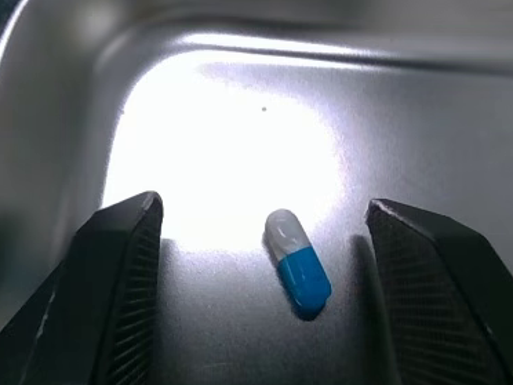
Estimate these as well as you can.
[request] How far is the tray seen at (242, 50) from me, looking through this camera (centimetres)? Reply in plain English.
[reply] I'd say 13 cm.
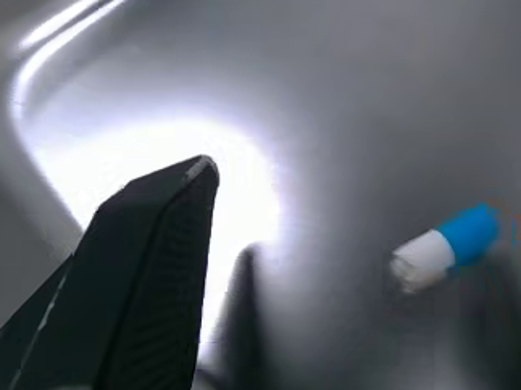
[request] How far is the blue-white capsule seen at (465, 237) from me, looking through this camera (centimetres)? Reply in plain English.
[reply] I'd say 12 cm.
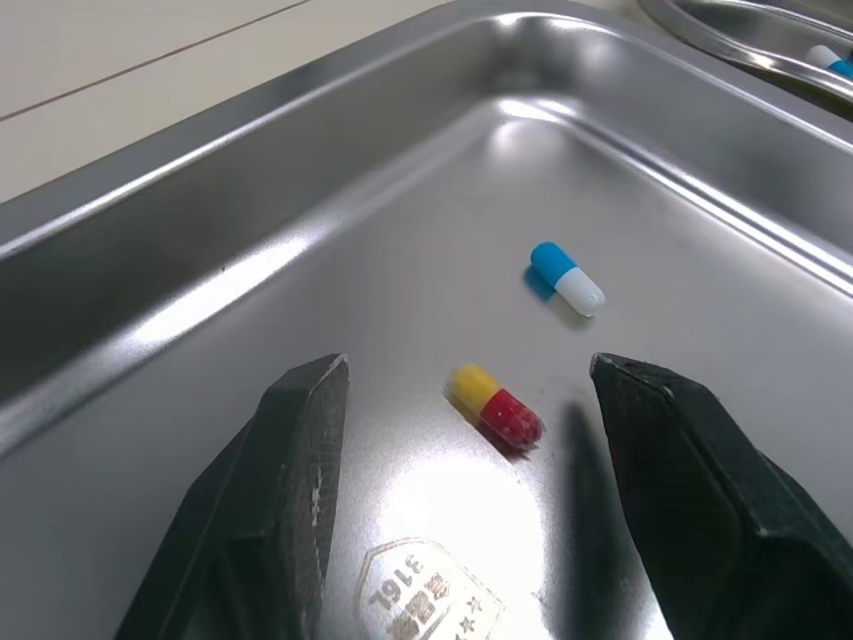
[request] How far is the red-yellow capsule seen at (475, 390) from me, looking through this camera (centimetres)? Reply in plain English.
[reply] I'd say 10 cm.
